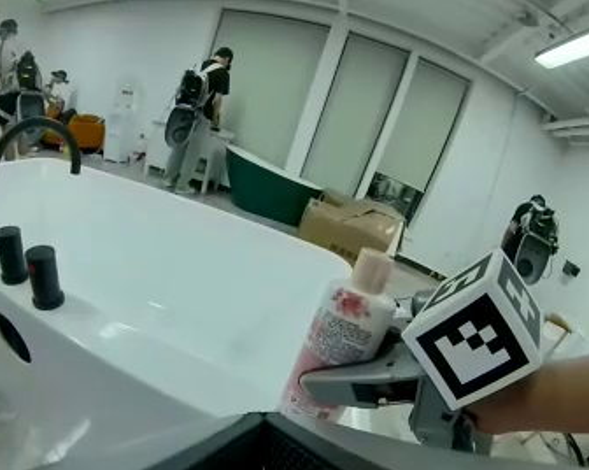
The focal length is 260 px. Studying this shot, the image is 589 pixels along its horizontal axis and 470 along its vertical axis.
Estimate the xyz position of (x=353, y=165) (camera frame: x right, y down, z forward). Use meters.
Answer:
(0.786, -0.932, 3.576)

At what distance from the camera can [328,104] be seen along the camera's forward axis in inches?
134.37

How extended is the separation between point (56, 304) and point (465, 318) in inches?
17.71

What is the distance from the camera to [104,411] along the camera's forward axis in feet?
0.890

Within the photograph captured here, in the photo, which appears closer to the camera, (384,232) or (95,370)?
(95,370)

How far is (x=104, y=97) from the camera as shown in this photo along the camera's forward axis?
360.3 centimetres

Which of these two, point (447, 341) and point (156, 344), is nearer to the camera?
point (447, 341)

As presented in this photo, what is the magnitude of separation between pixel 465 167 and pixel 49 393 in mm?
4171

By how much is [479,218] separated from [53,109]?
6.815m

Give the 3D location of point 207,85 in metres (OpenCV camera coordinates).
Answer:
(-0.883, -1.644, 2.644)

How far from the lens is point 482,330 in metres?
0.132

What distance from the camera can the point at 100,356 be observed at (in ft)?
0.805

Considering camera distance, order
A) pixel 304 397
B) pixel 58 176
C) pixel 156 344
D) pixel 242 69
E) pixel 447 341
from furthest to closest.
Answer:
pixel 242 69
pixel 58 176
pixel 156 344
pixel 304 397
pixel 447 341

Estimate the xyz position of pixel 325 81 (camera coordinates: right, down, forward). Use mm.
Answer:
(420, -1972, 3283)

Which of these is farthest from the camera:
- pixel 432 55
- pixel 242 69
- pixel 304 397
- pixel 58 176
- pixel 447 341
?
pixel 242 69

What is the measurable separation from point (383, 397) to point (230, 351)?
2.875 ft

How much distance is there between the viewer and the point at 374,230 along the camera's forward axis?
2.197 m

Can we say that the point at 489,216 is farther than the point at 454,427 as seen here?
Yes

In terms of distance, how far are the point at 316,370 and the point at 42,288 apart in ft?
1.185

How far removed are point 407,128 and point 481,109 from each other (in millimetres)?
1021

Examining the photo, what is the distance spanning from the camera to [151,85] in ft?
11.454

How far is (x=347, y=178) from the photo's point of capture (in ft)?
11.906

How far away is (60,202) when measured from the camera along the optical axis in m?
0.960
